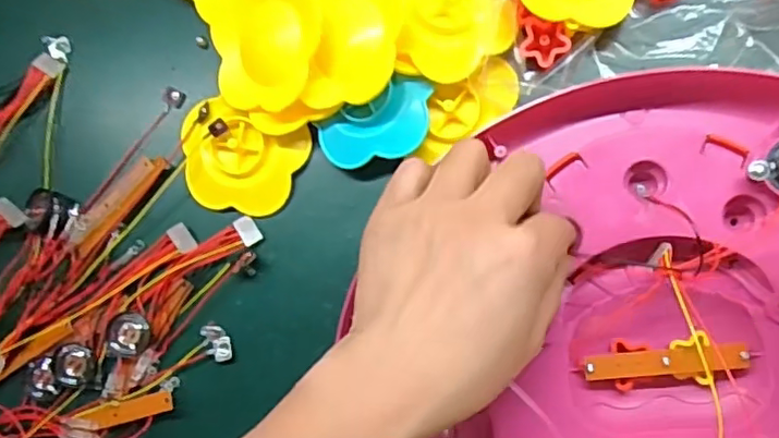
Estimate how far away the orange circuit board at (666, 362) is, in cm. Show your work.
Opposite edges: (583, 364), (750, 360)
Physical size ≈ 8.5 cm
Size in pixels = √((750 - 583)² + (364 - 360)²) = 167 px
Focal length ≈ 630 px
Depth = focal length · physical size / size in pixels = 630 · 8.5 / 167 = 32.1 cm
